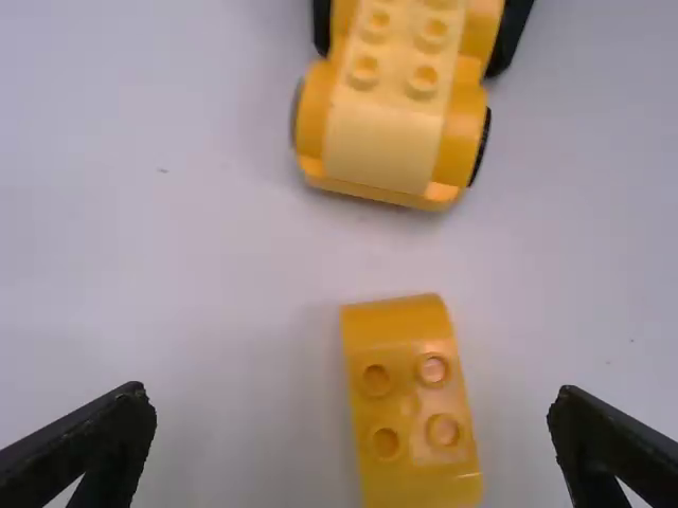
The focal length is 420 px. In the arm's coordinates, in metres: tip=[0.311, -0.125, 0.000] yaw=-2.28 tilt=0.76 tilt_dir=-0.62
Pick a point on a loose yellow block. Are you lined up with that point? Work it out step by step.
Loose yellow block: pixel (410, 401)
Going straight down, the gripper lands at: (355, 405)
Error right in the image: about 0.015 m
Error up in the image: about 0.001 m
Image right, in the arm's axes = (cos(yaw), sin(yaw)) = (cos(-2.28), sin(-2.28)) = (-0.651, -0.759)
Image up, in the arm's axes = (-sin(yaw), cos(yaw)) = (0.759, -0.651)
Move = error right * image right + error up * image up = 0.015 * (-0.651, -0.759) + 0.001 * (0.759, -0.651) = (-0.009, -0.012) m
Target = tip + move = (0.311, -0.125) + (-0.009, -0.012) = (0.302, -0.137) m
Length of the move = sqrt((-0.009)^2 + (-0.012)^2) = 0.015 m
Lined up (within 0.02 m)? 0.015 < 0.02, so yes
